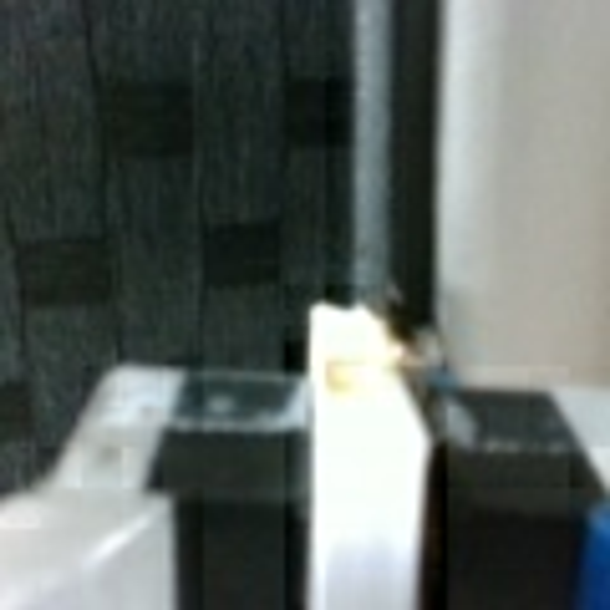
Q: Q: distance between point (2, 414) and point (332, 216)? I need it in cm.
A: 16.4 centimetres
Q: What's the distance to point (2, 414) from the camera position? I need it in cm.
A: 32.9 centimetres
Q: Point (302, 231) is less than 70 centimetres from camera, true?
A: yes
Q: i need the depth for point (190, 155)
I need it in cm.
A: 30.9 centimetres
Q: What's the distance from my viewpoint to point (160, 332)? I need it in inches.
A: 13.3 inches
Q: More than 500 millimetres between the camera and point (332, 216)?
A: no
